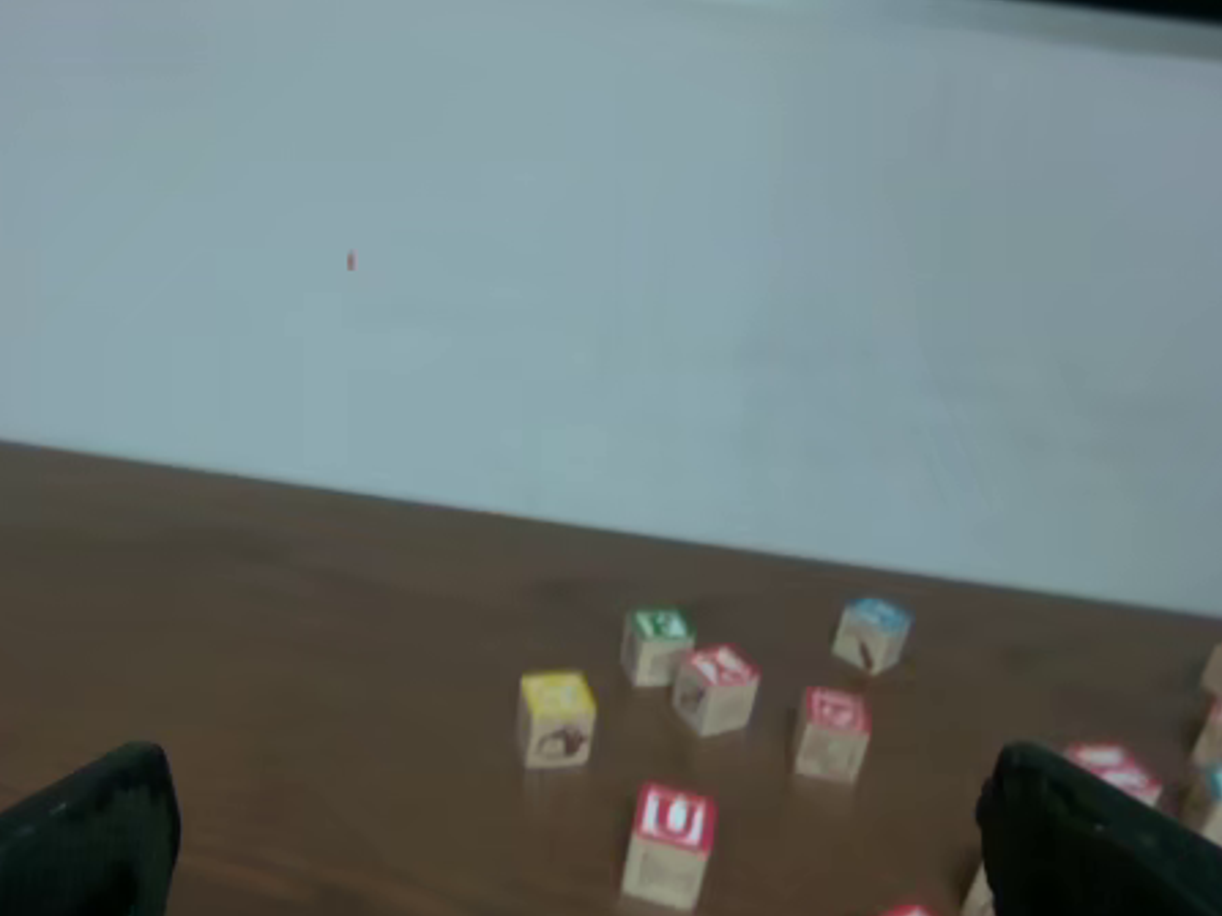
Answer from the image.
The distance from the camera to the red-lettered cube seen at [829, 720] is 16in.
